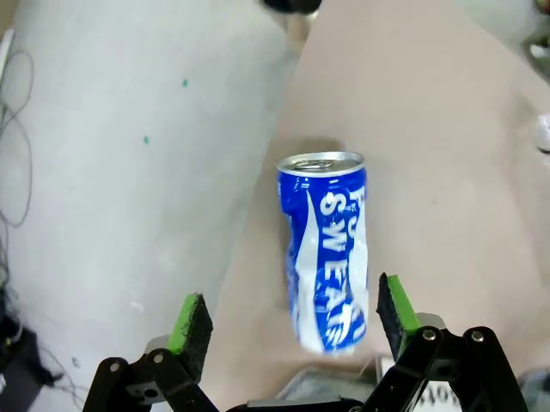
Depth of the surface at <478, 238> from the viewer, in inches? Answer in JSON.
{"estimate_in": 8.9}

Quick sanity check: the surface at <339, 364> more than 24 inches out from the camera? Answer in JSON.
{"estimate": false}

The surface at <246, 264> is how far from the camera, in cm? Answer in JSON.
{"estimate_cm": 22.8}

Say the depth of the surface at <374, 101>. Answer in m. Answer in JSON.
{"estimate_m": 0.193}

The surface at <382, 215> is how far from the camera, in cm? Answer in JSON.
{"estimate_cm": 21.8}

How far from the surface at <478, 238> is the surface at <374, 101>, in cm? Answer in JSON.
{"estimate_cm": 14.8}

